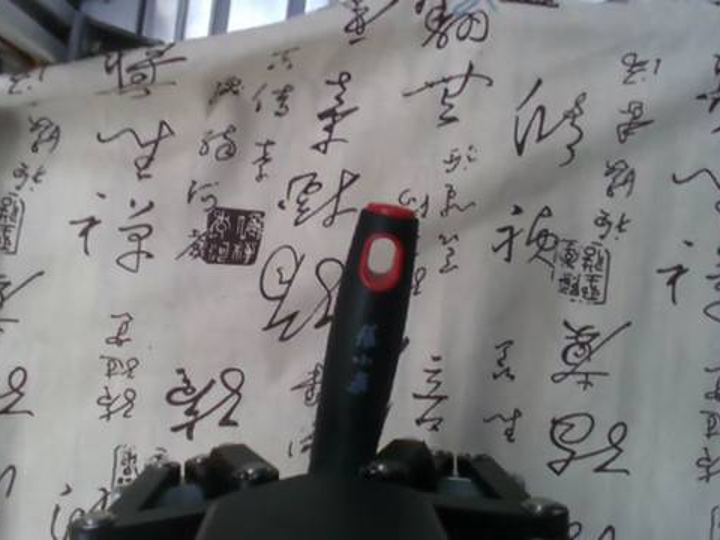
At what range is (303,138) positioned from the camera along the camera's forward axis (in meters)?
0.354

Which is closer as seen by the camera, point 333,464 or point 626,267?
point 333,464

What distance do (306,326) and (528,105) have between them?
0.162 meters

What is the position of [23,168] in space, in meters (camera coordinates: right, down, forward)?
(-0.176, -0.053, 0.349)

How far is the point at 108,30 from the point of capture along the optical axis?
336mm

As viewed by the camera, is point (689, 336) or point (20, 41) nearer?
point (20, 41)

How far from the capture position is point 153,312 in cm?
34.7

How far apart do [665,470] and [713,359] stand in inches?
2.42

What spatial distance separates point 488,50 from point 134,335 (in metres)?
0.234

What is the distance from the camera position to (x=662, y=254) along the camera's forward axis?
1.169ft

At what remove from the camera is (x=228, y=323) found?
0.347 m

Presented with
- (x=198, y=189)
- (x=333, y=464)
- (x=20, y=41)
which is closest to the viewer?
(x=333, y=464)

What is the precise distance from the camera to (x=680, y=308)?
35.6cm

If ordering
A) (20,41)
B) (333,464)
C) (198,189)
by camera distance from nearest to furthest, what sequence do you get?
(333,464) < (20,41) < (198,189)

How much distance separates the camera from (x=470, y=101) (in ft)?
1.163

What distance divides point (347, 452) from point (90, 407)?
182mm

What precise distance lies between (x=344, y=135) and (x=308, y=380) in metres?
0.128

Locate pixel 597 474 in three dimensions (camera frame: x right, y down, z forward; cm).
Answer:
(12.1, 10.4, 35.3)

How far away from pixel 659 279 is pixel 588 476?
107 millimetres

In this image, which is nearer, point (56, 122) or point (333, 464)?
point (333, 464)

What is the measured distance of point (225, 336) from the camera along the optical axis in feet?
1.139

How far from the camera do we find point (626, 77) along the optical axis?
354 millimetres

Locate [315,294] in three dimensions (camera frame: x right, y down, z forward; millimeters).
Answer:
(-23, 13, 346)
